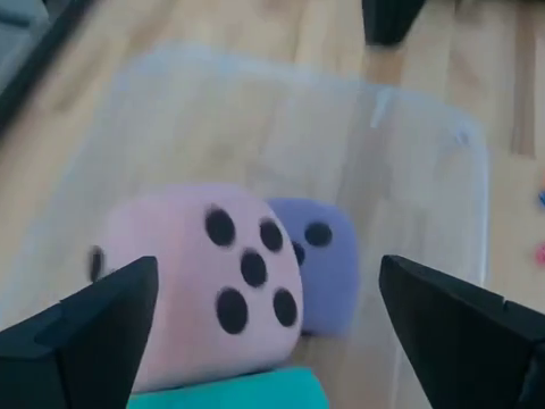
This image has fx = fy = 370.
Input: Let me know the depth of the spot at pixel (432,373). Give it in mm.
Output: 86 millimeters
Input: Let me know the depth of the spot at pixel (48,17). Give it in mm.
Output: 379 millimeters
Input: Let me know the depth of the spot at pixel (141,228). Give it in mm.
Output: 140 millimeters
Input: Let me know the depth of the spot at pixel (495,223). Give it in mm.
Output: 331 millimeters
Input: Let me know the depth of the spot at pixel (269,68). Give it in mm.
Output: 386 millimeters
